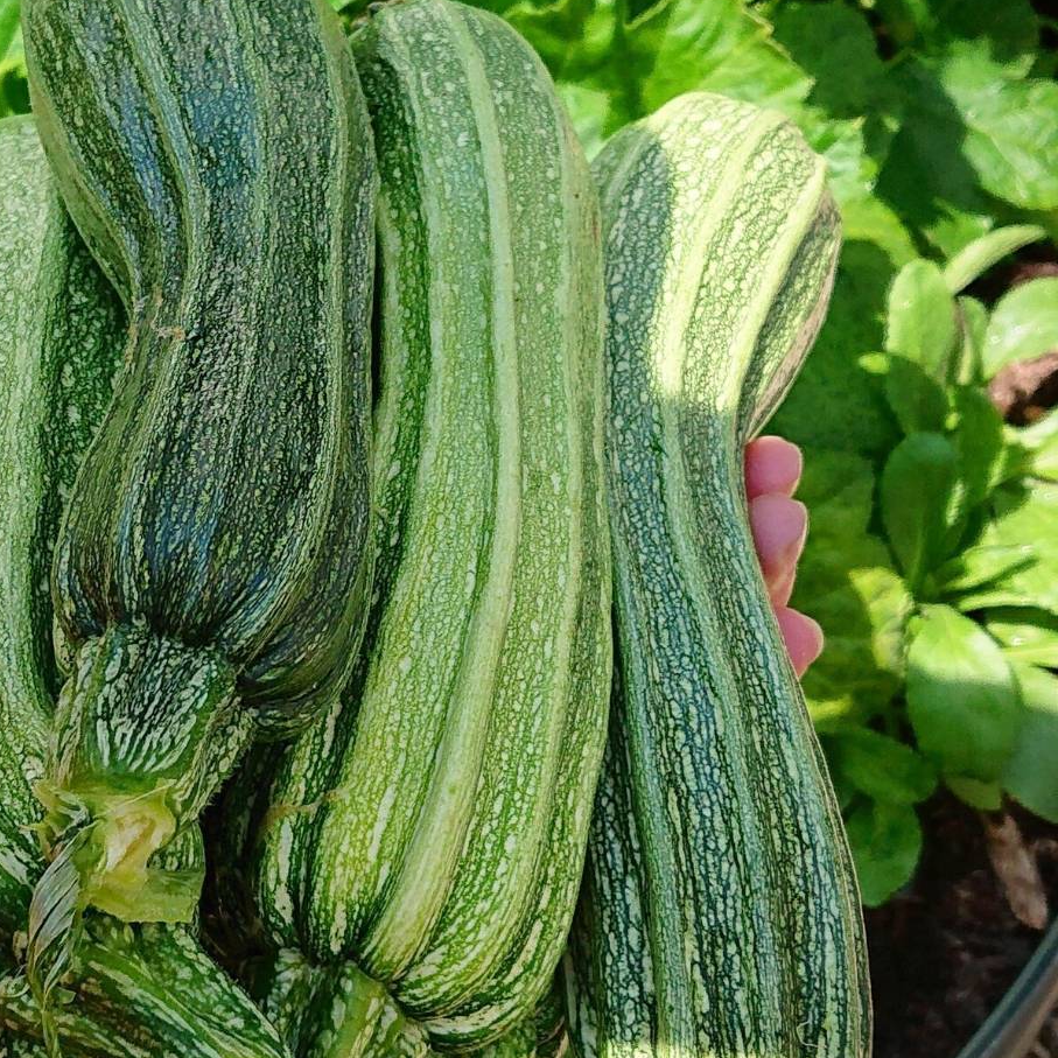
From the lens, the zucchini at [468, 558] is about 43.0 cm away.
